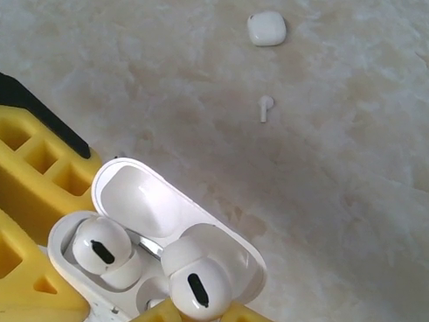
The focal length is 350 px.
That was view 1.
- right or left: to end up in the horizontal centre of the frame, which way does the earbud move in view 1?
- right
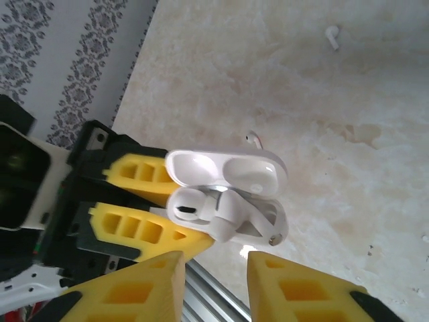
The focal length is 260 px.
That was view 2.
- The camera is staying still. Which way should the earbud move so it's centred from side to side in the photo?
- left
